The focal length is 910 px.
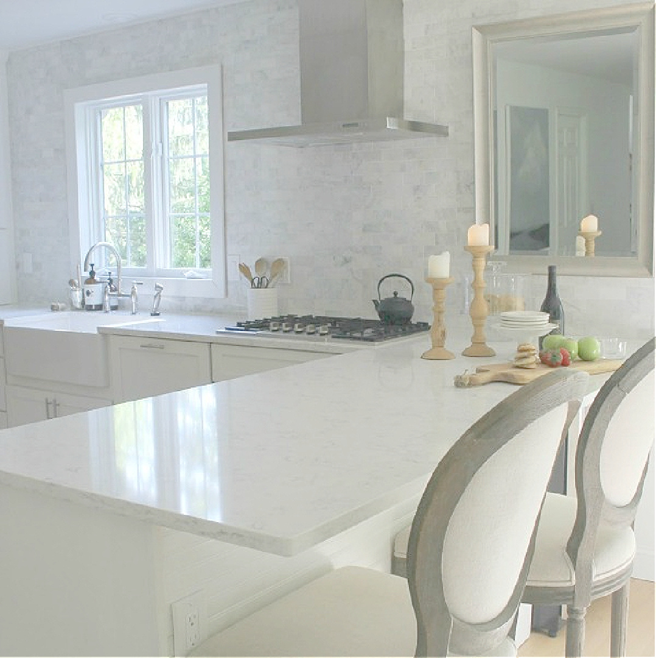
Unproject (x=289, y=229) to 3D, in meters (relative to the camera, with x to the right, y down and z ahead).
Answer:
(-0.20, -0.50, 4.61)

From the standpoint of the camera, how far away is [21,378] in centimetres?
489

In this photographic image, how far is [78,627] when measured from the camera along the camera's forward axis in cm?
162

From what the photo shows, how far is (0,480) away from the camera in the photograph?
1649mm

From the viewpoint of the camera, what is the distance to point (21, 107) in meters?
5.75

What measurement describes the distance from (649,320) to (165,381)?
2.12 metres

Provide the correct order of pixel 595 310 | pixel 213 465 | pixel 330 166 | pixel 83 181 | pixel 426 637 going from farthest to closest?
pixel 83 181
pixel 330 166
pixel 595 310
pixel 213 465
pixel 426 637

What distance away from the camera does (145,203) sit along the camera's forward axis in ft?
17.3

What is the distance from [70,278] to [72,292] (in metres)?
0.28

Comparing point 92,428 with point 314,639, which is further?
point 92,428

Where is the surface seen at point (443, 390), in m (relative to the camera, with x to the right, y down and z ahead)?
(0.31, 0.17, 2.46)

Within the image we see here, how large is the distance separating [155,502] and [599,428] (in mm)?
907

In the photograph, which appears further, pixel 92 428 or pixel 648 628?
pixel 648 628

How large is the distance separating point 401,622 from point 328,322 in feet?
8.43

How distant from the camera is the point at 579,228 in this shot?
3674 mm

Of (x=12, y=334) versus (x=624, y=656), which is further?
(x=12, y=334)

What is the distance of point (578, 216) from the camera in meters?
3.66

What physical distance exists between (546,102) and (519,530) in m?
2.62

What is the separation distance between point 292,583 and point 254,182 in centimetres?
311

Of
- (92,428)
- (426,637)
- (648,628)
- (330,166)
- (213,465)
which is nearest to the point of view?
(426,637)

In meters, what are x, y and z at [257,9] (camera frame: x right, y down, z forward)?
(-0.36, -1.62, 4.62)

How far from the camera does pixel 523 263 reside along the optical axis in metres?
3.84

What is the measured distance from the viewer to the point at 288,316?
4.33 m
